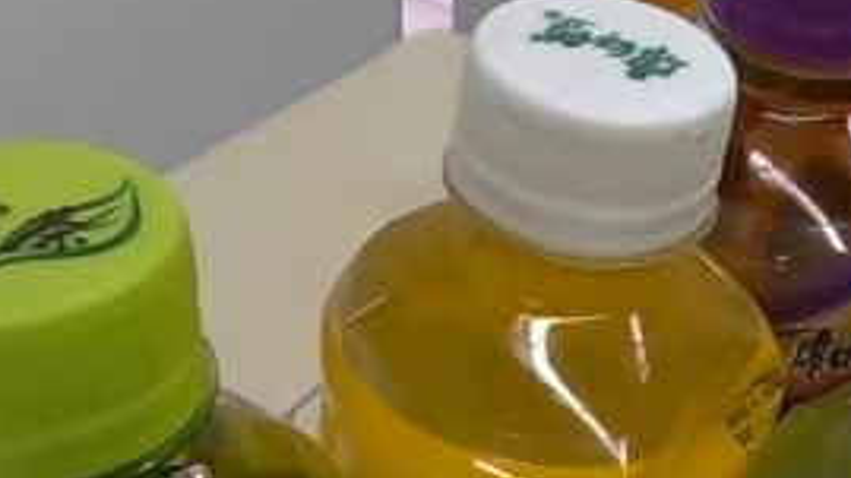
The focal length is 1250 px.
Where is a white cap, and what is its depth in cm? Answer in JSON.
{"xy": [596, 99], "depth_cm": 13.0}
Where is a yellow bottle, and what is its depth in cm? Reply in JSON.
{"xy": [555, 381], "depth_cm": 14.5}
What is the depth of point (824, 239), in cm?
19.0
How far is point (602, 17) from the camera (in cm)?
14.3
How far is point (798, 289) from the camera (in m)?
0.19
